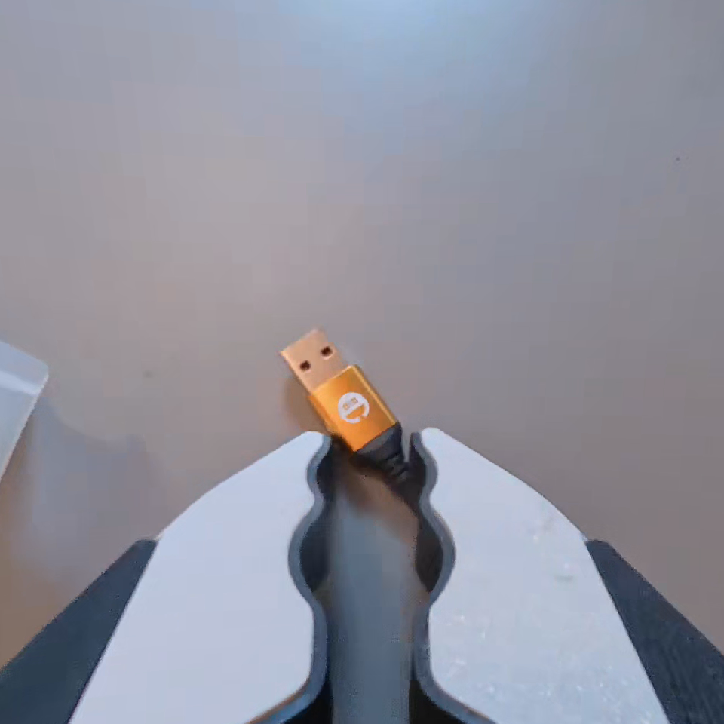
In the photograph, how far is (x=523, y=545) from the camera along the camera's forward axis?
0.089 metres

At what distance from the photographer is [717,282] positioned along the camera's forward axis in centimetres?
14.9

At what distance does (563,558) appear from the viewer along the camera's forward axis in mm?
87

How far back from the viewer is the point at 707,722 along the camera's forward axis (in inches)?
2.38

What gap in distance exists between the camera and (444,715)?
0.062 meters

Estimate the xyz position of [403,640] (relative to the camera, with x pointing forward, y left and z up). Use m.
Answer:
(0.135, -0.010, -0.068)

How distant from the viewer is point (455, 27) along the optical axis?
6.61 inches

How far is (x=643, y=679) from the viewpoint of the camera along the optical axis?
6.6 centimetres

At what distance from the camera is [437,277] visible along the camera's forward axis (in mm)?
155

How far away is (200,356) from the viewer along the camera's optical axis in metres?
0.155
